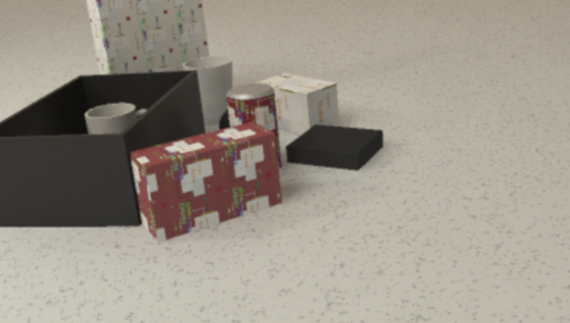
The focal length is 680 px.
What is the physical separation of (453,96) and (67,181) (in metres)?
0.702

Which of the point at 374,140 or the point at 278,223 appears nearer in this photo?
the point at 278,223

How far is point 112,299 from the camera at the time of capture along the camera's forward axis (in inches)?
27.48

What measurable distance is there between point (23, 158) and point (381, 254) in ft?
1.470

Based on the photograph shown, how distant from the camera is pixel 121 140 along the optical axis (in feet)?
2.640

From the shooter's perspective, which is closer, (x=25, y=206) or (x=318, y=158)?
(x=25, y=206)

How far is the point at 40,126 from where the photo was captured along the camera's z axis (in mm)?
985

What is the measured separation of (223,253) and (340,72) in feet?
2.521

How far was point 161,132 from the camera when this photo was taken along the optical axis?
0.921 metres

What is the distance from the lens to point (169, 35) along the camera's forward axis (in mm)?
1186

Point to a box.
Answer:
[335, 146]

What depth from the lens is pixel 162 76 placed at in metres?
1.081

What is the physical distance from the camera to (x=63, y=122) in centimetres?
104.7

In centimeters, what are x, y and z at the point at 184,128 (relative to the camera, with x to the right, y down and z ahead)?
(-15.0, -5.0, 101.1)

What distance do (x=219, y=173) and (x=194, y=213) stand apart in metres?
0.056

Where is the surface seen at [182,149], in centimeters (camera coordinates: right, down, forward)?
(-12.1, -1.5, 80.9)

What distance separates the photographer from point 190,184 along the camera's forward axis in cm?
80.0
